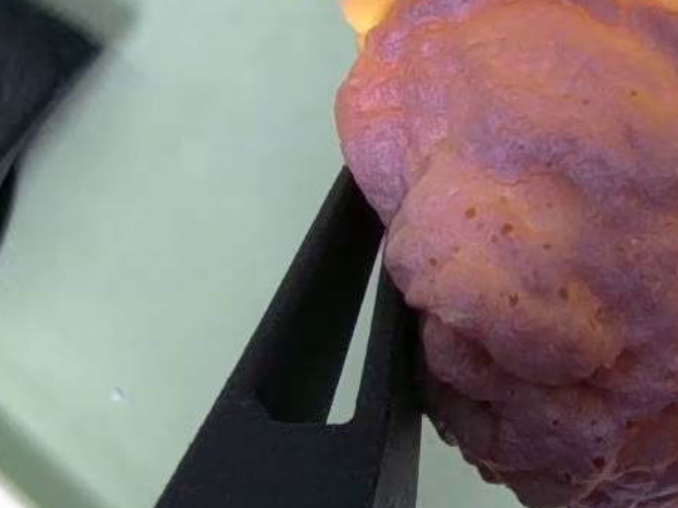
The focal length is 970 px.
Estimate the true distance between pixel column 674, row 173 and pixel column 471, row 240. 2.0 centimeters
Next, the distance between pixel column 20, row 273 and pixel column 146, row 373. 4.1 centimeters
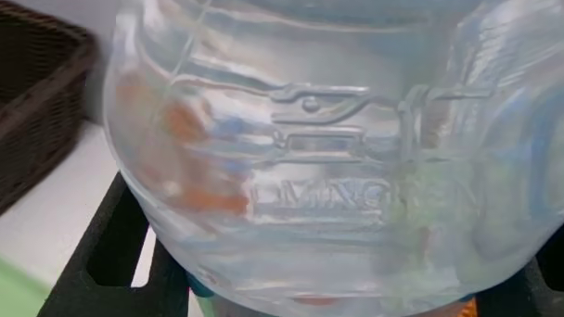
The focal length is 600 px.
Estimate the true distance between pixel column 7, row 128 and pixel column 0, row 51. 16.2 centimeters
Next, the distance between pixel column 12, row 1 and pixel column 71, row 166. 15.6 centimeters
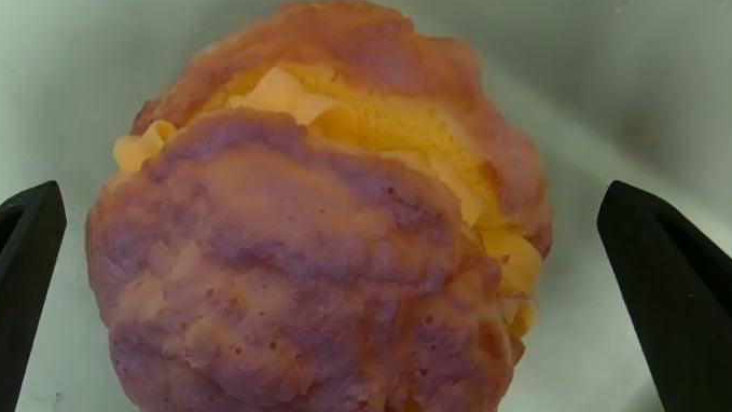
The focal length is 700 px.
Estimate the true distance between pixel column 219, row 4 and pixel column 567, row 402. 10.4 centimeters
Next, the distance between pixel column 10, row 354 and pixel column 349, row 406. 4.7 centimeters
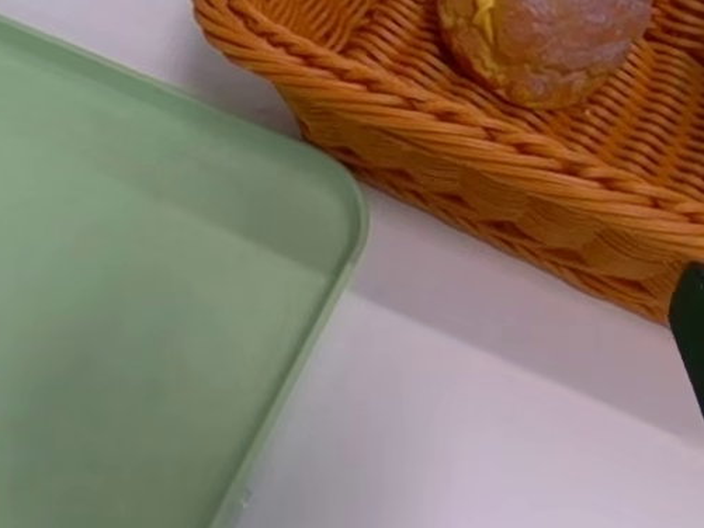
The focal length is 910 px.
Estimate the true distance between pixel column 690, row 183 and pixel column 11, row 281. 26.1 centimeters
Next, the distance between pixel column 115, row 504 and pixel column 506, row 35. 21.6 centimeters
